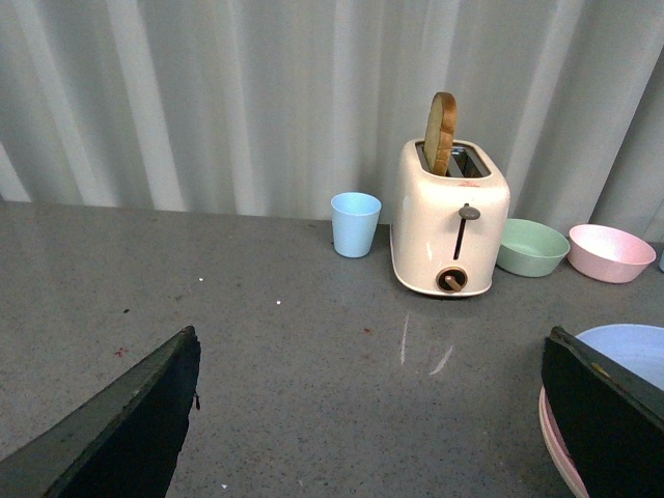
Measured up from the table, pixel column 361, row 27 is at thirteen inches.
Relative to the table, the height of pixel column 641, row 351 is two inches.
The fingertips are eleven inches off the table.
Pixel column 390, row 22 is thirteen inches above the table.
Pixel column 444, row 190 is six inches above the table.
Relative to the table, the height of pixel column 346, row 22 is thirteen inches.
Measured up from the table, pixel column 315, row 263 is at zero inches.
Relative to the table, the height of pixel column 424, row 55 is eleven inches.
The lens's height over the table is fourteen inches.
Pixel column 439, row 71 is ten inches above the table.
